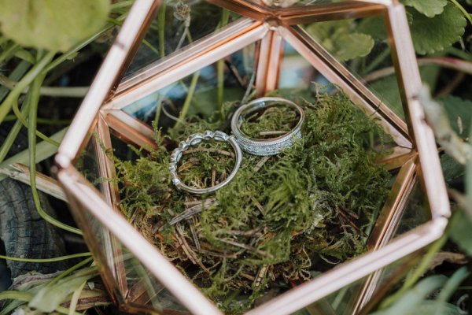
depth at the silver ring at (193, 142): 8.8 in
the copper frame rod at (417, 112) camera distance: 7.8 in
depth to the plant stem at (34, 155): 9.0 in
